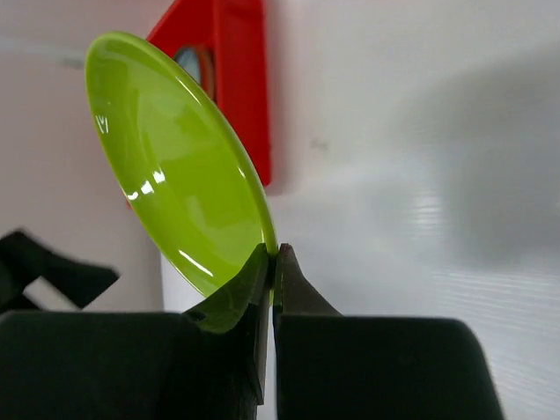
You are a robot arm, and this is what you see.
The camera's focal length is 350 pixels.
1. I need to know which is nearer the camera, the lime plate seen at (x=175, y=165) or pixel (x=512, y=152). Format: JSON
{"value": "lime plate seen at (x=175, y=165)"}
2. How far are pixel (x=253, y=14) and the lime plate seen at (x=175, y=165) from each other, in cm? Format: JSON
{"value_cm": 33}
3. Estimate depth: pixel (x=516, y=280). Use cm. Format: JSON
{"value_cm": 23}
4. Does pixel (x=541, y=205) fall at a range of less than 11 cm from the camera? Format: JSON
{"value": false}
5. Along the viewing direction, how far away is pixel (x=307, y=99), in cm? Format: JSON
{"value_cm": 39}
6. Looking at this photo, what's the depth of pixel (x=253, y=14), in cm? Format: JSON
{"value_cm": 43}
